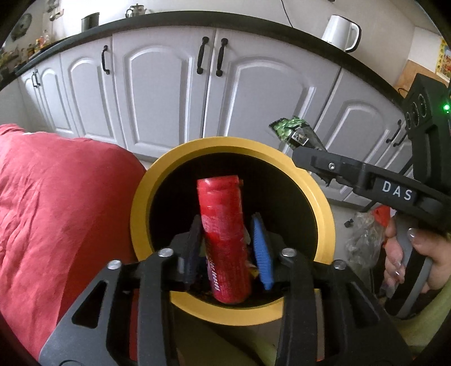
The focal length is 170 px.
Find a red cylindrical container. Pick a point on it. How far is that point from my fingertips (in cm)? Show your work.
Where the fingertips would meet: at (225, 224), depth ≈ 13.1 cm
Red cylindrical container: at (220, 194), depth ≈ 9.9 cm
Ahead = object depth − fingertip depth = 9.9 − 13.1 = -3.2 cm
Right of the fingertips ≈ -0.3 cm
Down from the fingertips ≈ -2.6 cm
Distance = √(ahead² + right² + down²) = √((-3.2)² + (-0.3)² + (-2.6)²) = 4.1 cm
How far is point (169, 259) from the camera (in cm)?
7.2
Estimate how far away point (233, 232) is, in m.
0.099
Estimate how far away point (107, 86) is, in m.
0.520
